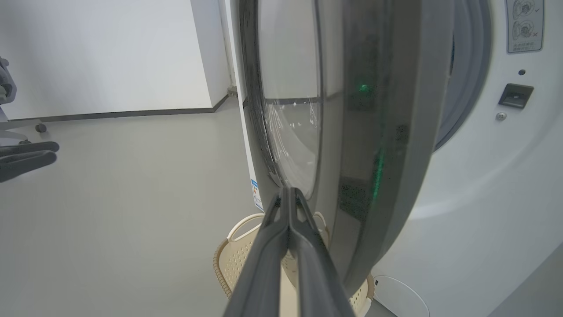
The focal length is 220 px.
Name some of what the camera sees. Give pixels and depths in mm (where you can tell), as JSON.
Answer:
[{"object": "grey gasket", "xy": [466, 88], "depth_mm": 214}, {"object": "dark skirting", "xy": [132, 114]}, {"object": "door", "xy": [374, 132]}]

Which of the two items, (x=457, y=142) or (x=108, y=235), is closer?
(x=457, y=142)

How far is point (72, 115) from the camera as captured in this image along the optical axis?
1.593 metres

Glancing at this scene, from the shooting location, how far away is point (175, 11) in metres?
1.276

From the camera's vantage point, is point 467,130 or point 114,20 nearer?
point 467,130

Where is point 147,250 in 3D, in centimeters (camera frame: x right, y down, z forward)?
(-37.2, 25.7, 59.2)

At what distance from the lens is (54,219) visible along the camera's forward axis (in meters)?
0.700

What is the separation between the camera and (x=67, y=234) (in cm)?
64.5

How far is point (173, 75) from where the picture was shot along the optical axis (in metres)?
1.468

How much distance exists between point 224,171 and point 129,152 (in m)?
0.571

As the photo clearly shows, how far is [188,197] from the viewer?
78.4 cm

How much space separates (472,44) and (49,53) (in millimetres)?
2198

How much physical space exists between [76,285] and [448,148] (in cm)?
80.8

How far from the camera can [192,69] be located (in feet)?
4.754

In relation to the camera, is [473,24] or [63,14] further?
[63,14]

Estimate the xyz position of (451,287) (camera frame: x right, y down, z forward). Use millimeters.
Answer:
(239, 183, 296)

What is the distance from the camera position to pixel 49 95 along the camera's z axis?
1.514 m

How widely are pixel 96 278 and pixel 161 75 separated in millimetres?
1336
